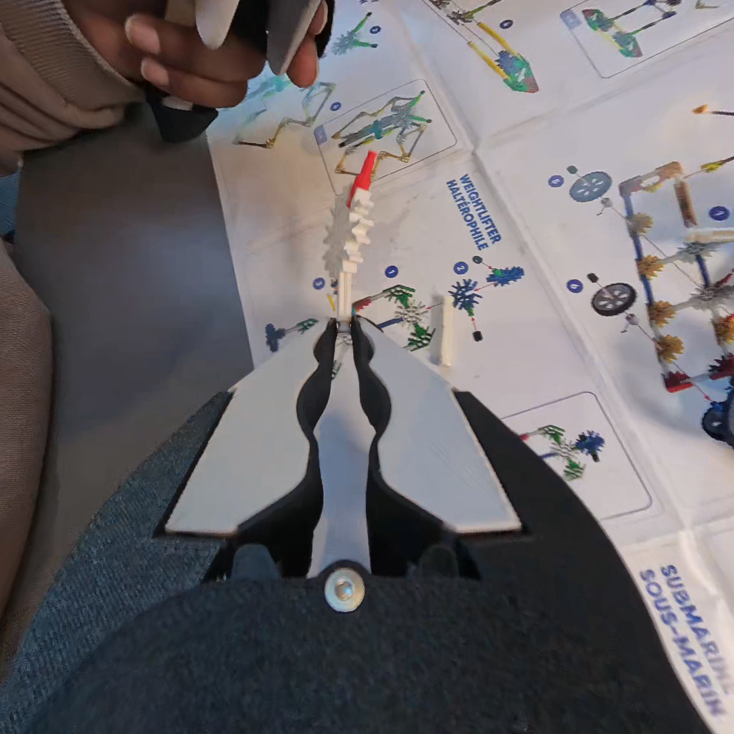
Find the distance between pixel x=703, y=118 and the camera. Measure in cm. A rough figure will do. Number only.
17

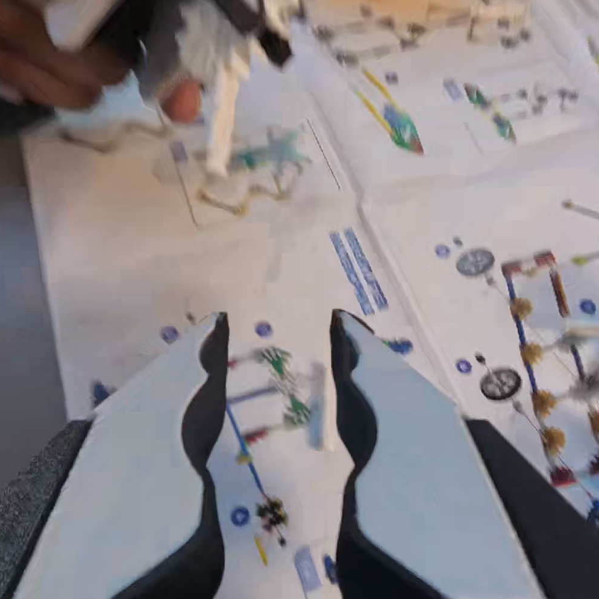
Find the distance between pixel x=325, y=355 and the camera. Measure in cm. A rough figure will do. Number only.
20

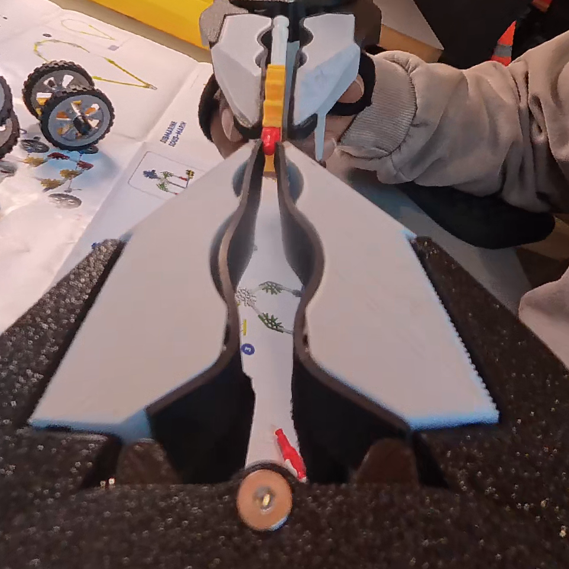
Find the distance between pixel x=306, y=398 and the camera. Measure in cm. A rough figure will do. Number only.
8

